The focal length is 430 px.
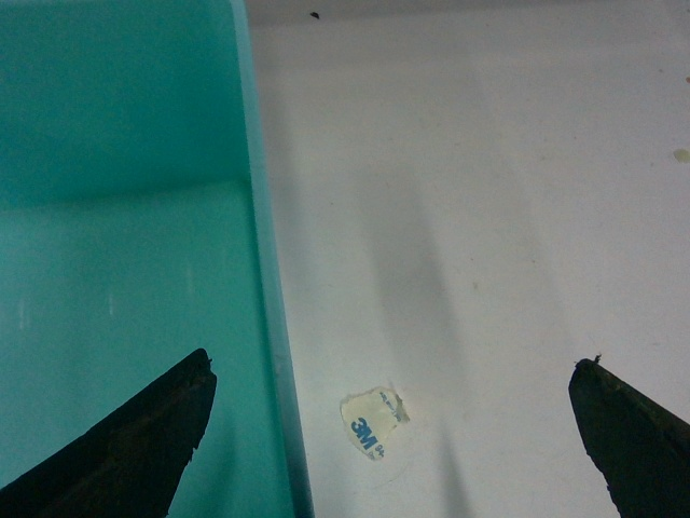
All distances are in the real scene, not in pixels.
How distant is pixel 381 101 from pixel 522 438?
0.624 feet

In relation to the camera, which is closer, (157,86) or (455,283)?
(157,86)

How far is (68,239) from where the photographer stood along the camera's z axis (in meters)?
0.20

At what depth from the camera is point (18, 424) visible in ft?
0.57

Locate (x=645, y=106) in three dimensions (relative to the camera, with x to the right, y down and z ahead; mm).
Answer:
(178, -97, 260)

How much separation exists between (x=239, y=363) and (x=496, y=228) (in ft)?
0.47

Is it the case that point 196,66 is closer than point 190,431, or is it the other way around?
point 190,431

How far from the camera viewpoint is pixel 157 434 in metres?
0.08

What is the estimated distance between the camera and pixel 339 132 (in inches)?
9.42

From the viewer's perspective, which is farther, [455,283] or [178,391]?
[455,283]

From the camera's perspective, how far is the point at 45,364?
0.18 meters

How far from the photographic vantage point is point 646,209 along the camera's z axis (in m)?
0.23

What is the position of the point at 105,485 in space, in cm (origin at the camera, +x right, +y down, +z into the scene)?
(-3.7, 3.2, 6.3)

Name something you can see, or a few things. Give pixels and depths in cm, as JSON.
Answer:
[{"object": "white tabletop", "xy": [484, 216], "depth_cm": 22.5}]

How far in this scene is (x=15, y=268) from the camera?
0.649 feet

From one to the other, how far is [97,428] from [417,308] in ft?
0.50

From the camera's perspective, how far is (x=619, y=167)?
242mm

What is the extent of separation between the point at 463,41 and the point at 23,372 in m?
0.29
